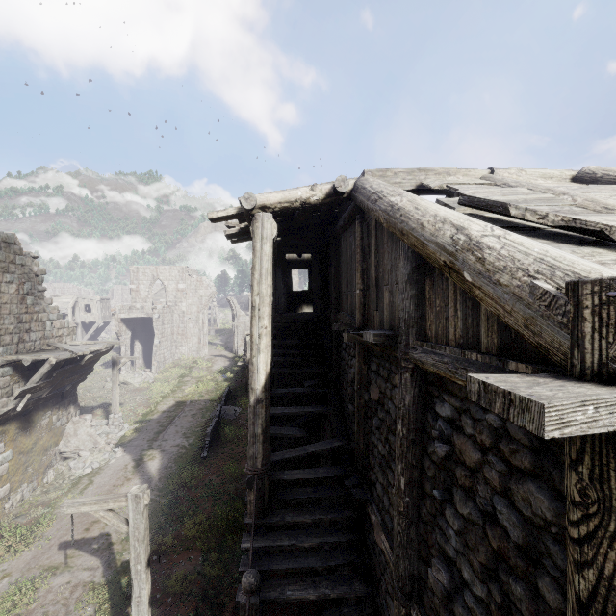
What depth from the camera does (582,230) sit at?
8.34ft

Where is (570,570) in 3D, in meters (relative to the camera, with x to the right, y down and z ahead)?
(1.35, 1.35, 1.58)

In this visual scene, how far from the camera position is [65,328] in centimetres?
1628

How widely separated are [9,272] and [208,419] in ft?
43.3

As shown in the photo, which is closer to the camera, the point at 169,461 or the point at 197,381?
the point at 169,461

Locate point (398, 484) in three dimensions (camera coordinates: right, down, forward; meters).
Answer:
(1.11, 2.16, 3.76)

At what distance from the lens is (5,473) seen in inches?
476

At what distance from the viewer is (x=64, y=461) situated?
15836mm

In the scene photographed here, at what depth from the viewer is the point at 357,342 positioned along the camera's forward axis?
614 centimetres

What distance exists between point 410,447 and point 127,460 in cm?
1710

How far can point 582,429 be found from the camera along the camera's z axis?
3.86 feet

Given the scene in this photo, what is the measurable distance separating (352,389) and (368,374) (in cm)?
121

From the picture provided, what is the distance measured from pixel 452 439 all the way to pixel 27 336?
1730 centimetres

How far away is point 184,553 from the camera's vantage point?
1041 centimetres

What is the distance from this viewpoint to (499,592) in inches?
89.5

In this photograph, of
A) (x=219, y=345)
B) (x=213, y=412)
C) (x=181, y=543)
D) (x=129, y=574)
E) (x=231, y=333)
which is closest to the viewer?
(x=129, y=574)

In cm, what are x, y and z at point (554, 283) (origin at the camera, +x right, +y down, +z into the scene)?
(144, -14, 179)

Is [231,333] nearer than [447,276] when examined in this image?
No

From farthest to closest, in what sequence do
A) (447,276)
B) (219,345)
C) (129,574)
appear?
(219,345), (129,574), (447,276)

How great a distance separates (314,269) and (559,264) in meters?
9.09

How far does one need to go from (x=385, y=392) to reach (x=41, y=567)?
1291 cm

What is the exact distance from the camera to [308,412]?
795 centimetres

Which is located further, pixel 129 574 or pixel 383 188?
pixel 129 574
